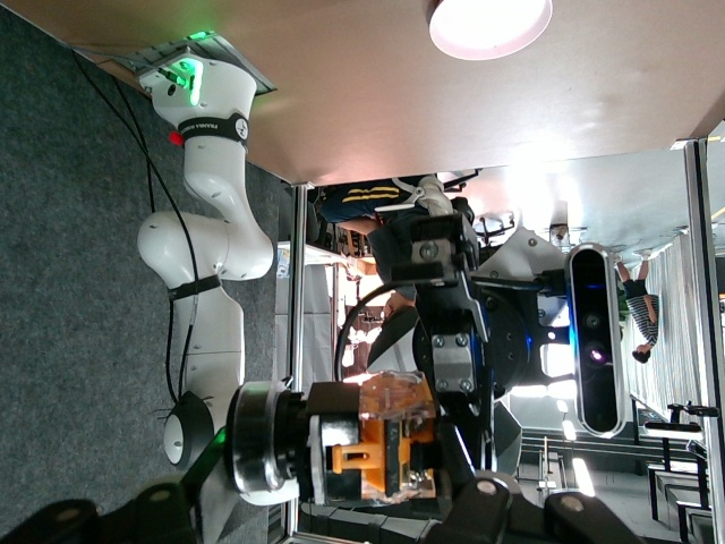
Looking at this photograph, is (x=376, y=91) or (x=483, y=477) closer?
(x=483, y=477)

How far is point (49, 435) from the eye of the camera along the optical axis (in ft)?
2.617

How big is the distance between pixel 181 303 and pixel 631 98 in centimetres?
101.9

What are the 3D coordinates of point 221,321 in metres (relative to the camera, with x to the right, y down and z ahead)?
(-0.235, 0.072, 0.712)

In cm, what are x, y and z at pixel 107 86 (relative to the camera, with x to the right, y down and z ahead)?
(-53.2, -39.0, 89.2)

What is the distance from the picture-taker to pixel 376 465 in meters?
0.132

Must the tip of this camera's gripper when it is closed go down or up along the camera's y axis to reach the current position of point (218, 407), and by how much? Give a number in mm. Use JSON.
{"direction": "down", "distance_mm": 132}

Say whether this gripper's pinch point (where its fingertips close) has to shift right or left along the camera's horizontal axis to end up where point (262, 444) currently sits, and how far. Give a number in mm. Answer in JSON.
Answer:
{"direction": "left", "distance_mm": 22}

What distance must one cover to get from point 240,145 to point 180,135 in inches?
4.38

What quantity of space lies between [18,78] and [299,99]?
0.503 metres

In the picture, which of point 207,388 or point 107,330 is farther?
point 107,330

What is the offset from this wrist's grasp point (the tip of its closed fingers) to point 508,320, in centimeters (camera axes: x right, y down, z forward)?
(9.2, -3.7, 8.9)

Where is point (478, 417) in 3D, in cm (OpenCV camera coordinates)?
(5.3, 6.6, 20.5)

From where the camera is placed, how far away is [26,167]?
2.511ft

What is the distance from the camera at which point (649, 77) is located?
88.5 cm

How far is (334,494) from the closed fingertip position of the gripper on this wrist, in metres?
0.032

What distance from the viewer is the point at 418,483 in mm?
135

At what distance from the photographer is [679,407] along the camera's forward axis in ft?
3.781

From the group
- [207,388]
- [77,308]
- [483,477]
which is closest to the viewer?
[483,477]

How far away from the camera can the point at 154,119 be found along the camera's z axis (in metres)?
1.025

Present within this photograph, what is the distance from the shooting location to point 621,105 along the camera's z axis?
1001 millimetres

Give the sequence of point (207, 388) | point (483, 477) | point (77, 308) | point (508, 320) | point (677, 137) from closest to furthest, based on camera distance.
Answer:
point (483, 477) < point (508, 320) < point (207, 388) < point (77, 308) < point (677, 137)

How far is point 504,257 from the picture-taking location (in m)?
0.276

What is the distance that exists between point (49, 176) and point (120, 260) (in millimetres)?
218

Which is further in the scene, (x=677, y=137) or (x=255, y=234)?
(x=677, y=137)

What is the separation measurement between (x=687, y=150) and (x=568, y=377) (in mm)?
1339

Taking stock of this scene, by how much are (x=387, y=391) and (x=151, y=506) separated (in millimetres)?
75
